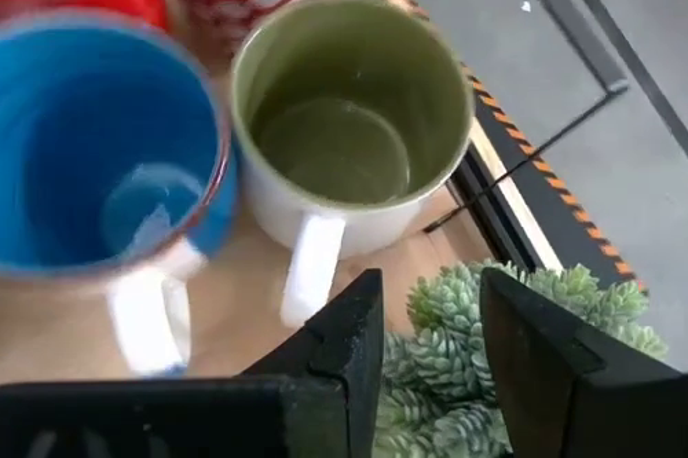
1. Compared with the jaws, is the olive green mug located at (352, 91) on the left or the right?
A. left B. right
A
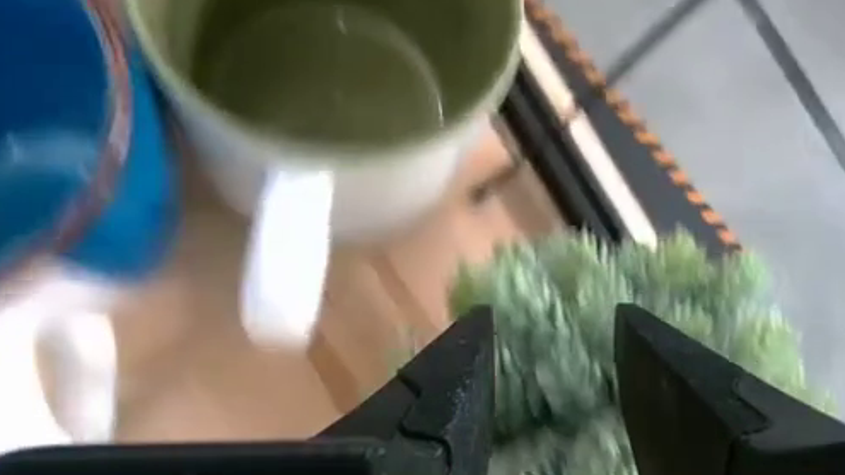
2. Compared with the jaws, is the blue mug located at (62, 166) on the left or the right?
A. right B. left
B
